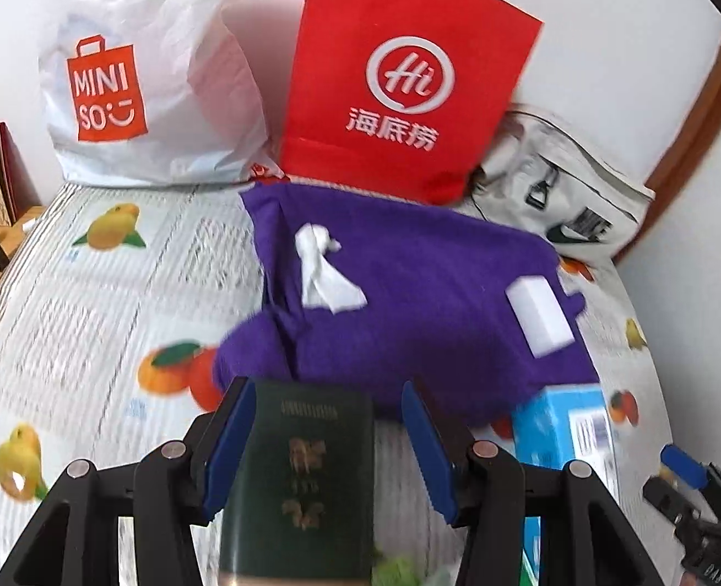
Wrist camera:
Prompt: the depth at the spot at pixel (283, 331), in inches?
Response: 9.3 inches.

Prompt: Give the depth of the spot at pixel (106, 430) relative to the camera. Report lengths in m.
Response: 0.171 metres.

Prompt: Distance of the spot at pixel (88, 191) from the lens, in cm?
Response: 27.7 centimetres.

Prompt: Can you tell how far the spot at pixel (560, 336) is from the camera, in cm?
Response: 30.5 centimetres.

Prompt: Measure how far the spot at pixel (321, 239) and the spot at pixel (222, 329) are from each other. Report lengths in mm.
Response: 118 millimetres.

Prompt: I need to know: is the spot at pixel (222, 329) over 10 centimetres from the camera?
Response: Yes.

